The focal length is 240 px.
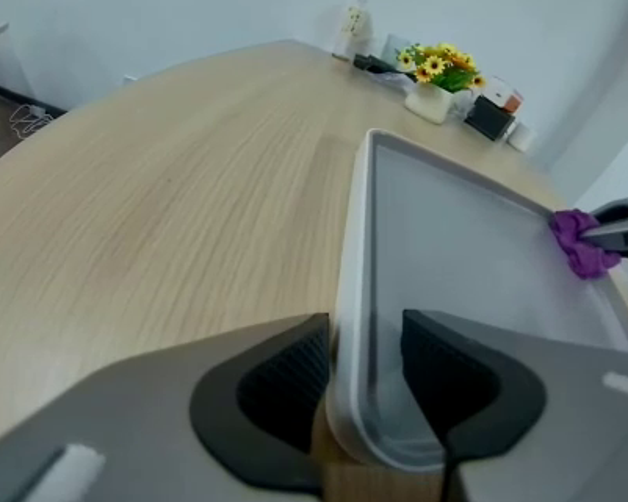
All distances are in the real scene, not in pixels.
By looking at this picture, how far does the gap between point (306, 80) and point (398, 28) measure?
0.53m

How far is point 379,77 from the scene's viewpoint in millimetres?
516

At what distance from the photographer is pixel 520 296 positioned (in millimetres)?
134

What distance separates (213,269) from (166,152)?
112mm

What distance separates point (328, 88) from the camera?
1.181 ft

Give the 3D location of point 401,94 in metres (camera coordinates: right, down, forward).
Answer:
(0.220, -0.414, 0.505)

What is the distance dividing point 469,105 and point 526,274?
2.314 feet

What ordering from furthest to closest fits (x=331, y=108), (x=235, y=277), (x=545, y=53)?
(x=545, y=53), (x=331, y=108), (x=235, y=277)

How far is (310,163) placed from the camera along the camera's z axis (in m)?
0.20

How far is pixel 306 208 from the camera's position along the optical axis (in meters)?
0.17

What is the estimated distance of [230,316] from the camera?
0.11m

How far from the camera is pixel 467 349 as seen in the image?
0.06m

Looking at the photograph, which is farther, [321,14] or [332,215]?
[321,14]

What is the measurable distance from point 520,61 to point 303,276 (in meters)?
1.05

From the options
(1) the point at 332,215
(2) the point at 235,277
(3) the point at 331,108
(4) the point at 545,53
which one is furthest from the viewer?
(4) the point at 545,53

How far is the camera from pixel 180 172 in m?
0.16

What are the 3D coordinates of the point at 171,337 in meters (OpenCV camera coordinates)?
(-0.063, 0.039, 0.102)

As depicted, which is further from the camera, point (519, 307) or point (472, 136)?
point (472, 136)

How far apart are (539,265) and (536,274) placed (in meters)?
0.02

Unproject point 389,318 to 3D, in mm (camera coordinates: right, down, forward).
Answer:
(38, 36, 120)

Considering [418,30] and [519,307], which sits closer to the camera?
[519,307]

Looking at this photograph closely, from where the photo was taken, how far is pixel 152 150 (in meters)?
0.16

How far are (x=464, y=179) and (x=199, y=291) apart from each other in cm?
28.6
